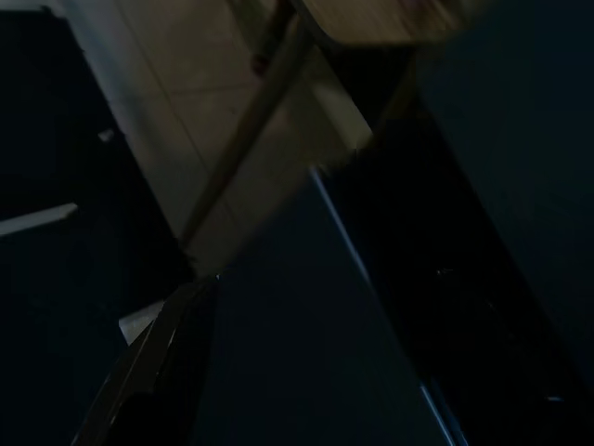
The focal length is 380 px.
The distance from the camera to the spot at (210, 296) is 10.1 cm.
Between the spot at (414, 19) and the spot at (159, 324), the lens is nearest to the spot at (159, 324).
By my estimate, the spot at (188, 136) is 97.6 cm from the camera.
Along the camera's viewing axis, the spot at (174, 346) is 7.6 cm out.
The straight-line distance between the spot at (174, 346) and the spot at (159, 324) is 0.8 cm.
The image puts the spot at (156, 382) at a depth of 6.8 cm.
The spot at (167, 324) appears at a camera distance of 8.2 cm.
